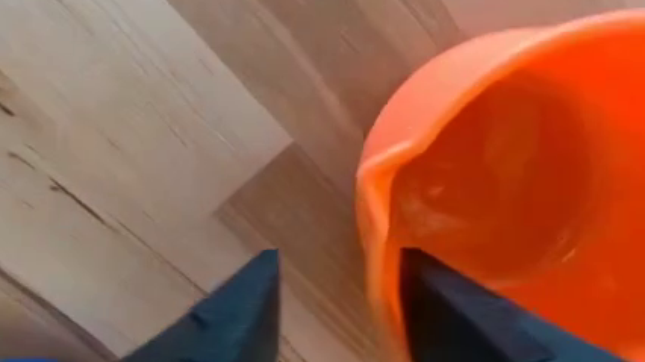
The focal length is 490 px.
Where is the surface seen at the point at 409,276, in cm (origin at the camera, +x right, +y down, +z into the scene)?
(1.7, 1.9, 9.8)

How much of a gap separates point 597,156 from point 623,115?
0.58 inches

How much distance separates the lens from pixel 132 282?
0.145m

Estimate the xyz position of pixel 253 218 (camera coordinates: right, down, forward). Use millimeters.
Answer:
(-20, 11, 141)

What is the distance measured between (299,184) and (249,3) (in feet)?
0.163

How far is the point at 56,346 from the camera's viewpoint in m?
0.149

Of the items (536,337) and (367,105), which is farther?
(367,105)

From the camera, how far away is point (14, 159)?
13.1cm

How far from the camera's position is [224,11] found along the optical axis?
0.124m

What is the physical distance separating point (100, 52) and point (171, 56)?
0.72 inches

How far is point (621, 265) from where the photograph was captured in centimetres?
12.6

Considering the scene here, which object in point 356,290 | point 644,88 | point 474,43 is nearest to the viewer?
point 644,88

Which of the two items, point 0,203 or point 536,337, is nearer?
point 536,337

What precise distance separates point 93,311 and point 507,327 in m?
0.125

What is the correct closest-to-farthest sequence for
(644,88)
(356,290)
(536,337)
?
(536,337)
(644,88)
(356,290)

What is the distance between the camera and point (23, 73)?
0.124 m

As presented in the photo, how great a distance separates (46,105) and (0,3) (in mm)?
27

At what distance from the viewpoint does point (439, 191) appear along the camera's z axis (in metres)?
0.139

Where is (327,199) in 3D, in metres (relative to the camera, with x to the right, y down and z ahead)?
(0.001, 0.005, 0.141)

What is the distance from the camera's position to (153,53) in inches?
4.94

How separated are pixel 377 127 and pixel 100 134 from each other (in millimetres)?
75

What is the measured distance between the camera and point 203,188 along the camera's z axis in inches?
5.41

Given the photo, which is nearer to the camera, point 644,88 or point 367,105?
point 644,88
